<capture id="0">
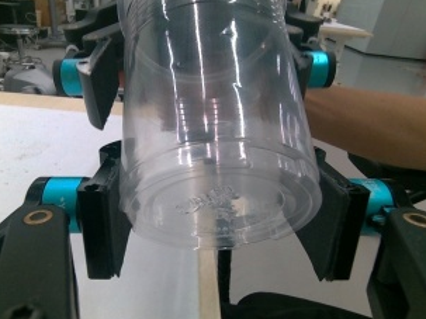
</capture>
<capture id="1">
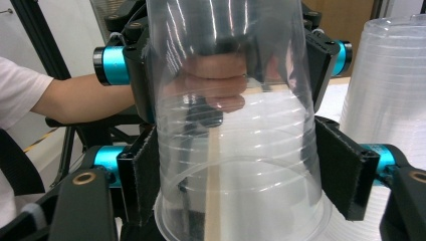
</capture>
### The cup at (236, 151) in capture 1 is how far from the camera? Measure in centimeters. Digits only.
7.1

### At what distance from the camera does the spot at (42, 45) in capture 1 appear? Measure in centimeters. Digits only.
124.1

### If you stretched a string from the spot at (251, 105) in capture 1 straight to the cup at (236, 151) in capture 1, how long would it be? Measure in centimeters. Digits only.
1.5

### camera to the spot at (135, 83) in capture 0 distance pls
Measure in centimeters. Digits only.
8.8

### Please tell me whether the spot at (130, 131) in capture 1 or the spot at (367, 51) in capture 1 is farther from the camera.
spot at (130, 131) in capture 1

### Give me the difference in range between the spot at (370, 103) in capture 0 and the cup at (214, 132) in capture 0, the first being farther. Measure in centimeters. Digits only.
23.1

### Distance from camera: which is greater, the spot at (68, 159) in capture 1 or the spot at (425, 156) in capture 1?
spot at (68, 159) in capture 1

